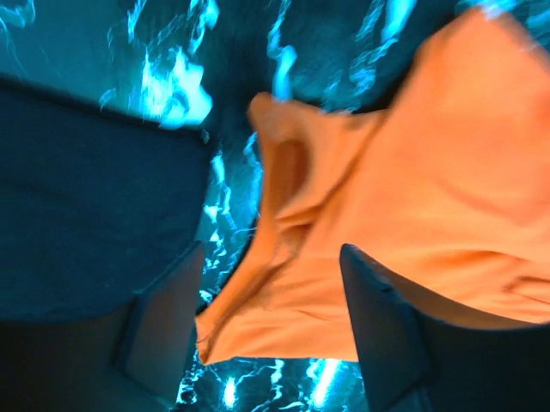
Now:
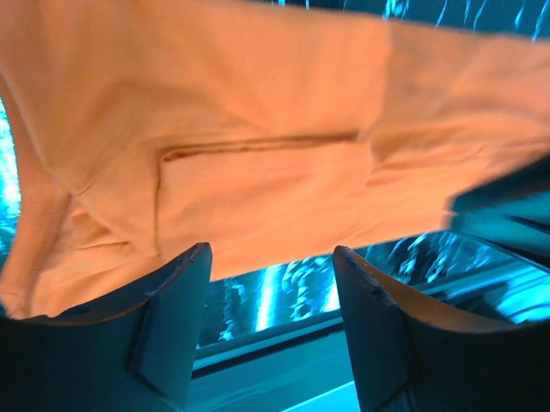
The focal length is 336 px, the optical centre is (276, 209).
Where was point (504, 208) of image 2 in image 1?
out of view
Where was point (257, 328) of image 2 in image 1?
out of view
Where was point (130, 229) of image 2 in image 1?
[308, 302]
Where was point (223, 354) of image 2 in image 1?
out of view
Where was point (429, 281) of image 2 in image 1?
out of view
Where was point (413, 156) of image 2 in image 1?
out of view
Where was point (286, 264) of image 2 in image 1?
hidden
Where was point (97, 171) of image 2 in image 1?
[305, 256]
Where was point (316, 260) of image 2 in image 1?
hidden
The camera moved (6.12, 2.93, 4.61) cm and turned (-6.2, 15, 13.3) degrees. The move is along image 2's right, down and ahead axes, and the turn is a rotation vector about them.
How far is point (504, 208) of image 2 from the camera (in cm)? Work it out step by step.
In image 1: out of view, so can't triangulate
Estimated depth ~ 19.7 cm
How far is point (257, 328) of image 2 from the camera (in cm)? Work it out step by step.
In image 1: out of view, so can't triangulate
Estimated depth ~ 34.2 cm
